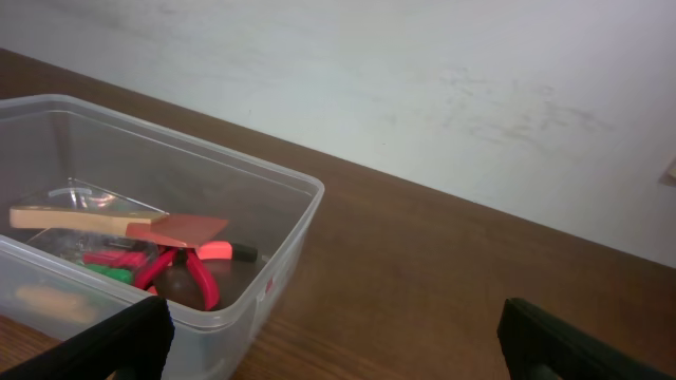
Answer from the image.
Relative to the end effector, the beige handle located at (29, 216) falls on the left.
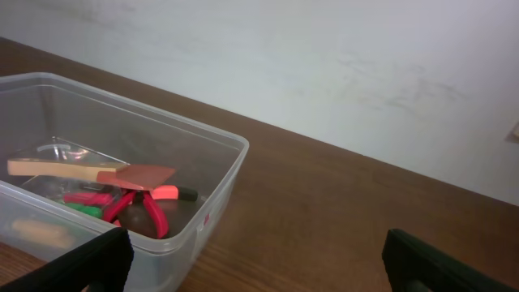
Relative to the end effector, the tan handle located at (22, 166) falls on the left.
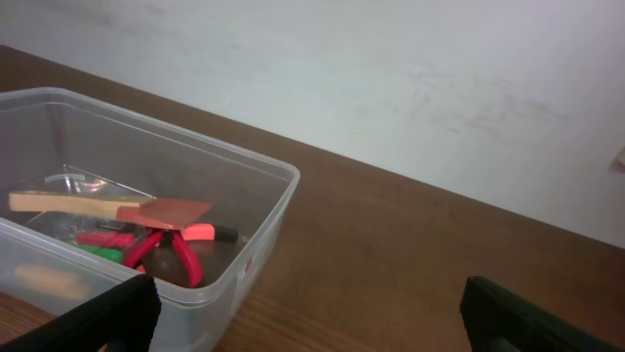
Relative to the end effector, the tan handle located at (26, 200) falls on the left.
